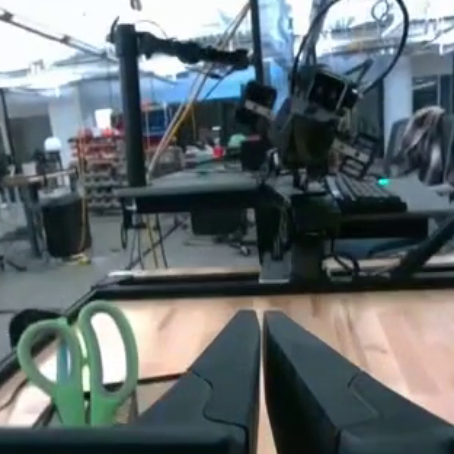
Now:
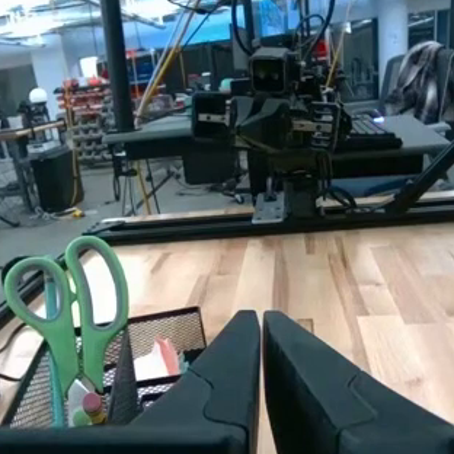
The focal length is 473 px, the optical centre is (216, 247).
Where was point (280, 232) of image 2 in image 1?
[286, 292]
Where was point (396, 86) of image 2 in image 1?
[401, 147]
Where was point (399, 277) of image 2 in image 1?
[405, 344]
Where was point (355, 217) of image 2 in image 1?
[361, 280]
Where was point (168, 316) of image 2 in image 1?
[174, 378]
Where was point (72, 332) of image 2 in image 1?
[81, 396]
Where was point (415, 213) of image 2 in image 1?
[420, 278]
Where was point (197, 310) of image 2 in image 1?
hidden
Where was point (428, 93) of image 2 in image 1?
[432, 156]
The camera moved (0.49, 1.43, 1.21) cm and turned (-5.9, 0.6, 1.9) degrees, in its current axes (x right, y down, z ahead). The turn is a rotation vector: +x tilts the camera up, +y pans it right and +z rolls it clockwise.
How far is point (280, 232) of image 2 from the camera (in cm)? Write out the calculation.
Same point in image 1: (286, 292)
Lens distortion: small
Without the rotation = (286, 292) rotated by (5.9, -0.6, -1.9) degrees = (281, 241)
Shift in y = 241 - 232 = 9 px, too small to triangulate
Depth by eye ≈ 75.0 cm
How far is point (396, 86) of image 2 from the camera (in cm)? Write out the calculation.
Same point in image 1: (401, 147)
Lens distortion: small
Without the rotation = (401, 147) rotated by (5.9, -0.6, -1.9) degrees = (396, 89)
Shift in y = 89 - 86 = 3 px, too small to triangulate
Depth by eye ≈ 265.1 cm
